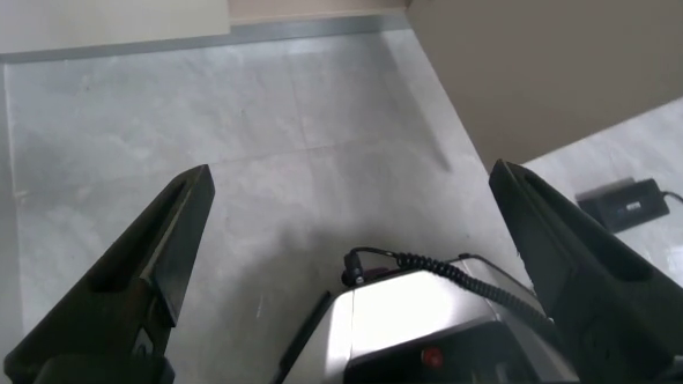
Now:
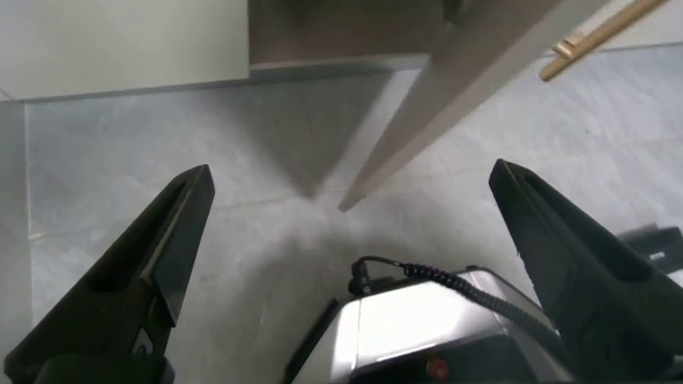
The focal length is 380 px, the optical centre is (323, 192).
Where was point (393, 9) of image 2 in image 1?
out of view
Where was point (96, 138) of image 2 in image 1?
[79, 98]
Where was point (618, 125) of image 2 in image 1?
hidden
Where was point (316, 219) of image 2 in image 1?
[300, 175]
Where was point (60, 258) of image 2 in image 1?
[47, 215]
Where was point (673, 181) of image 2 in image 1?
[649, 136]
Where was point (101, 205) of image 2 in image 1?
[85, 163]
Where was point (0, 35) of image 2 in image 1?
out of view
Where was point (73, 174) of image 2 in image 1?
[56, 133]
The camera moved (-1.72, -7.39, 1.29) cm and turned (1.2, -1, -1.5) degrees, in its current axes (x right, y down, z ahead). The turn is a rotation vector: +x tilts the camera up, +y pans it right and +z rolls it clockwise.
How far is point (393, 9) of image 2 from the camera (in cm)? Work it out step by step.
Same point in image 1: out of view, so can't triangulate
Depth by eye ≈ 75.8 cm
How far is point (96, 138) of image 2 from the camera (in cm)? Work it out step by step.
Same point in image 1: (79, 98)
Lens distortion: small
Without the rotation = (79, 98) rotated by (-1.2, 1, 1.5) degrees = (92, 101)
Disparity in y = 101 - 138 = -37 px
Pixels from centre = 101 - 192 = -91 px
Depth = (focal length * move down - pixels from centre * move ahead) / disparity = (380 * (-7.39) - (-91) * 1.29) / (-37) = (-2808.2 - (-117.39)) / (-37) = -2690.81 / (-37) = 72.7 cm
